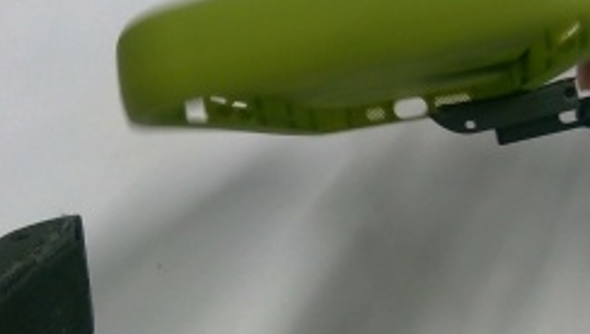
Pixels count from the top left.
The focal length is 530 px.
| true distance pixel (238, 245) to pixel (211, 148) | 2 inches |
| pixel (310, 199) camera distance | 9 inches |
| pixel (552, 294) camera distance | 8 inches |
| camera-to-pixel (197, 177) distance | 9 inches |
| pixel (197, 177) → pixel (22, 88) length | 4 inches |
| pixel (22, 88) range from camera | 10 inches |
